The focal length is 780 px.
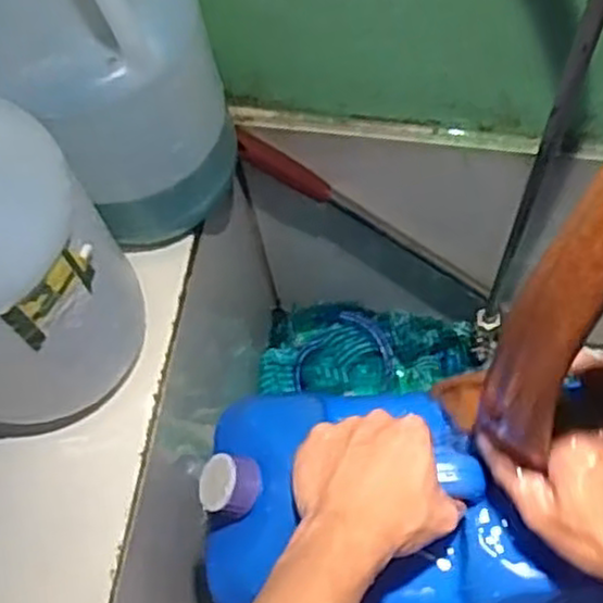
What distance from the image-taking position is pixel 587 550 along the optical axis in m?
0.404

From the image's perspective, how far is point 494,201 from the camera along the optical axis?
69.3 cm

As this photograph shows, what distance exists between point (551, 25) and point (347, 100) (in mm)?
179

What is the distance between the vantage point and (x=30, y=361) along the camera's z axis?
0.481m

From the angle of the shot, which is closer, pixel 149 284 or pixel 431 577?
pixel 431 577

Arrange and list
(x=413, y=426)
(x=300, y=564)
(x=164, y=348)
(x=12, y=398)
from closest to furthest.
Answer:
(x=300, y=564) < (x=413, y=426) < (x=12, y=398) < (x=164, y=348)

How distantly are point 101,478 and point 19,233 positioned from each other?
199 mm

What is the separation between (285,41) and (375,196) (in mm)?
166

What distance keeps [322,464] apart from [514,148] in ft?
1.134

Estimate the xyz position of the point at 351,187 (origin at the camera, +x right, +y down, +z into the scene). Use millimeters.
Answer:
(48, -102, 727)

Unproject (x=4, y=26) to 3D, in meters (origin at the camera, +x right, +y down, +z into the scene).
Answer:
(-0.160, -0.149, 0.476)

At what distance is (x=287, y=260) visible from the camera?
0.962 m

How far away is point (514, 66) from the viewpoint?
0.601 meters

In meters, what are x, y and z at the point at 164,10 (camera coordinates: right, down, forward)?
(-0.077, -0.168, 0.494)

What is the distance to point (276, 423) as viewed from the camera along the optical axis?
20.44 inches

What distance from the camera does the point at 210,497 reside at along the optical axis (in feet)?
1.623

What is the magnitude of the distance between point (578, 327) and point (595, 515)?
15.4cm

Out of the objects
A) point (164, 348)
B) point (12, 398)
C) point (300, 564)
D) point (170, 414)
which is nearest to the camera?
point (300, 564)

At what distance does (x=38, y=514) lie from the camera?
1.790ft

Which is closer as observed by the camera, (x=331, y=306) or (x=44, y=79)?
(x=44, y=79)

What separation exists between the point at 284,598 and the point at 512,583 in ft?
0.611

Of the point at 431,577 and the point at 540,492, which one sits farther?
the point at 431,577

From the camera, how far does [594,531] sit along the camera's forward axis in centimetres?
40.3
